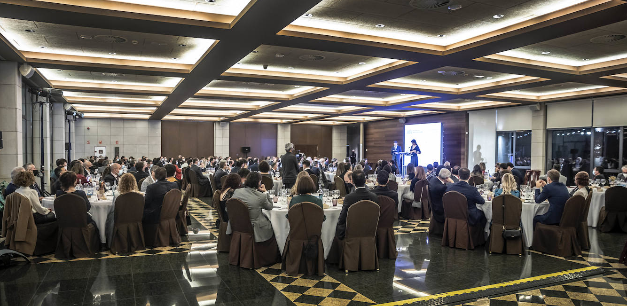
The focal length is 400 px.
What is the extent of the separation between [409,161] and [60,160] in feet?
53.6

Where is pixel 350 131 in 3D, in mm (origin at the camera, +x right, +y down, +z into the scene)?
(2572, -1475, 27595)

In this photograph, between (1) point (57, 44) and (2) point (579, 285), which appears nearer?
(2) point (579, 285)

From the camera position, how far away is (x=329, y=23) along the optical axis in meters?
6.10

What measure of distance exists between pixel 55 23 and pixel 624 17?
7626mm

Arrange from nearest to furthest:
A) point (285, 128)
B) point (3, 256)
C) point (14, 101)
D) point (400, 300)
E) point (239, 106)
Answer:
point (400, 300), point (3, 256), point (14, 101), point (239, 106), point (285, 128)

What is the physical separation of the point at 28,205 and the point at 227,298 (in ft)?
11.3

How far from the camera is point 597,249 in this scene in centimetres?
649

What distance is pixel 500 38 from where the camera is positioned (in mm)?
6116

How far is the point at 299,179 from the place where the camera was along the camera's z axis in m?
4.98

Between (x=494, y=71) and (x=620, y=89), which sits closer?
(x=494, y=71)

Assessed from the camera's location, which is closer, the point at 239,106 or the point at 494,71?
the point at 494,71

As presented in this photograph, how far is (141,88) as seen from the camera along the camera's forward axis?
12309 millimetres

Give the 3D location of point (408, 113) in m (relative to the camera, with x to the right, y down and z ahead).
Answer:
(4.72, -1.96, 19.63)

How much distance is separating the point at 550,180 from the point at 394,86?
218 inches

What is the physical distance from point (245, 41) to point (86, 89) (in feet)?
24.2

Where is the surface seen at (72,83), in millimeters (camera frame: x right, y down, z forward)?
(-6937, -1986, 11400)

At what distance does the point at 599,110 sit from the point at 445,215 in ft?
30.8

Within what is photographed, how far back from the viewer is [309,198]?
4955mm

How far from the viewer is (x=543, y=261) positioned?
5.80 metres

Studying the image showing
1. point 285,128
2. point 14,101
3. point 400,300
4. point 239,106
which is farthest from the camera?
point 285,128

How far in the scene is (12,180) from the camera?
606cm

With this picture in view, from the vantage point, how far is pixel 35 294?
14.1ft
